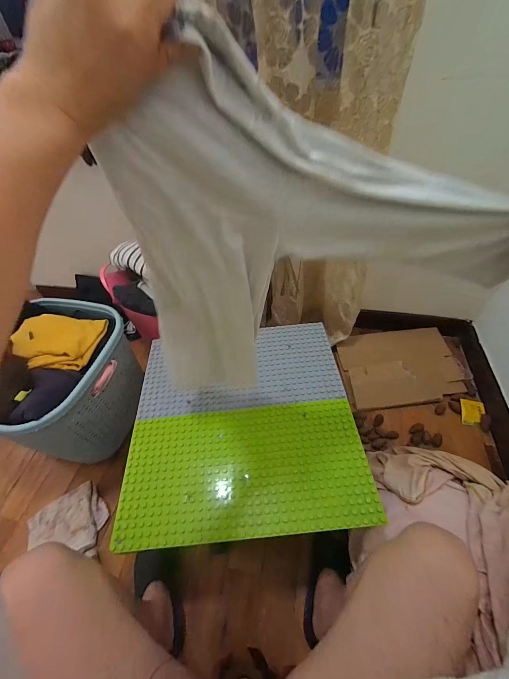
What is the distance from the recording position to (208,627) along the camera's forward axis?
652mm

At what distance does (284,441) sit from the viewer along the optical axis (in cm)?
60.6

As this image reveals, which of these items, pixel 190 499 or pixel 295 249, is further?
pixel 190 499

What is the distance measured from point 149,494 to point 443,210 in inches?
27.81

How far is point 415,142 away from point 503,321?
2.282 ft

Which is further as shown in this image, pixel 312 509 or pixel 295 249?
pixel 312 509

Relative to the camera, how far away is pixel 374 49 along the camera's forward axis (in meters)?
0.518

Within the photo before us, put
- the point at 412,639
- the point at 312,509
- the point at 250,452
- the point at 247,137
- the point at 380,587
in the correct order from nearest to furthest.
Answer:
the point at 247,137 < the point at 412,639 < the point at 380,587 < the point at 312,509 < the point at 250,452

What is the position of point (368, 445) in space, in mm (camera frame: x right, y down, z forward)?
(374, 348, 915)

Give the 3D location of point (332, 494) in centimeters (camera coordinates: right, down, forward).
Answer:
(15.2, 30.0, 54.3)

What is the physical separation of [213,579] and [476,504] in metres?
0.633

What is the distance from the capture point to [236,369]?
1.828 feet

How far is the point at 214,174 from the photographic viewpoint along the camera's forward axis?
0.299 m

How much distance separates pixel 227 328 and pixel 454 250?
0.376 metres

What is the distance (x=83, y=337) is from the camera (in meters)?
0.763

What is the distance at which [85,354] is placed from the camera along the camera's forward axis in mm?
727

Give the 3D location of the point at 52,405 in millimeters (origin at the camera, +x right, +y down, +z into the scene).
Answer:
(-452, 147, 625)

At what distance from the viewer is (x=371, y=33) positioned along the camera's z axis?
0.502 m

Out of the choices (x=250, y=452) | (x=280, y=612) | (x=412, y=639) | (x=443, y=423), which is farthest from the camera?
(x=443, y=423)

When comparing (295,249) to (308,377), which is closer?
(295,249)

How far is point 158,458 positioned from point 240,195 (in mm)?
548

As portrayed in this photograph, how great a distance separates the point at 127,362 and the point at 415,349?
990 millimetres

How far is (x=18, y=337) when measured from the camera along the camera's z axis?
2.414 ft
